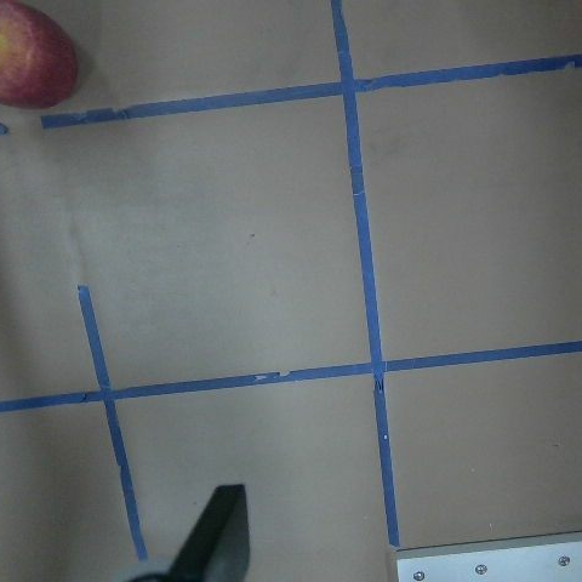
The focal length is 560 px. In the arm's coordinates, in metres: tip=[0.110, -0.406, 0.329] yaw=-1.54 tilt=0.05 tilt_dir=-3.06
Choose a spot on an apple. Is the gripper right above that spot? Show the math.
Apple: pixel (29, 60)
Spot straight below the gripper: (386, 295)
Error right in the image: about -0.247 m
Error up in the image: about 0.185 m
Image right, in the arm's axes = (cos(yaw), sin(yaw)) = (cos(-1.54), sin(-1.54)) = (0.031, -1.000)
Image up, in the arm's axes = (-sin(yaw), cos(yaw)) = (1.000, 0.031)
Move = error right * image right + error up * image up = -0.247 * (0.031, -1.000) + 0.185 * (1.000, 0.031) = (0.177, 0.253) m
Target = tip + move = (0.110, -0.406) + (0.177, 0.253) = (0.287, -0.153) m
Distance to move = sqrt(0.177^2 + 0.253^2) = 0.309 m
Lined up (within 0.02 m)? 0.309 >= 0.02, so no
